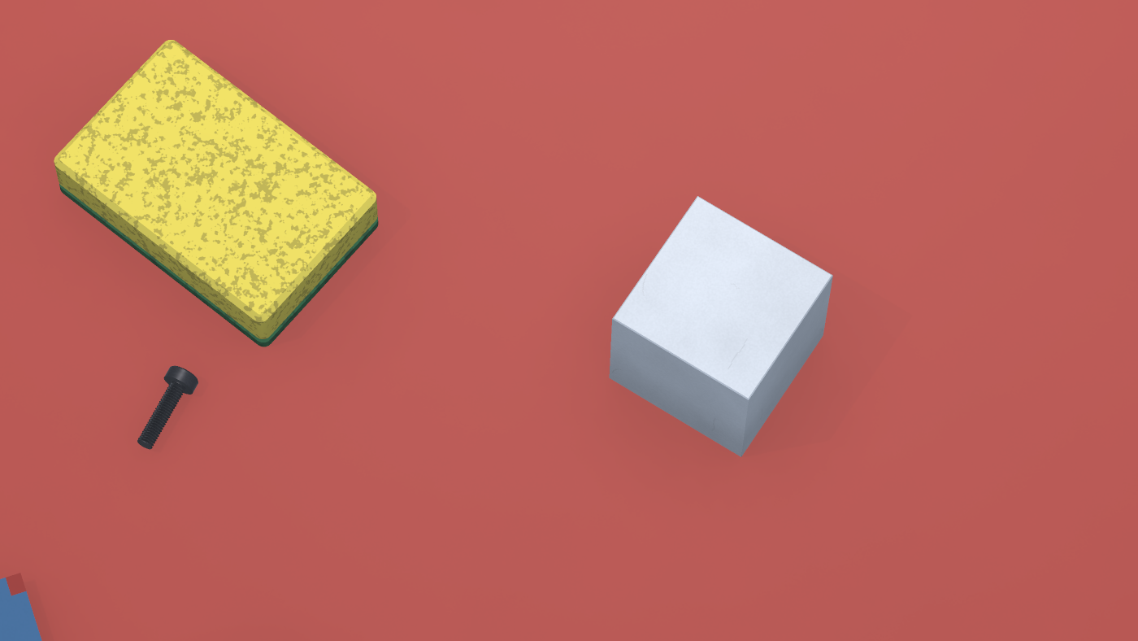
1. Please estimate how far the sponge near <217, 192> lies from the block near <718, 325>. I need it in feet. Leave out the unit.
0.6
2. Say the depth of the spot at pixel <256, 211>. I need it in feet. Leave out the unit.
5.1
3. What's the depth to the sponge near <217, 192>, in feet? Leave out the unit.
5.1
4. What's the camera depth reading for the block near <718, 325>, in feet? Leave out the unit.
4.9
5. What is the depth value of the bolt near <167, 403>, in feet? Leave out the unit.
5.1
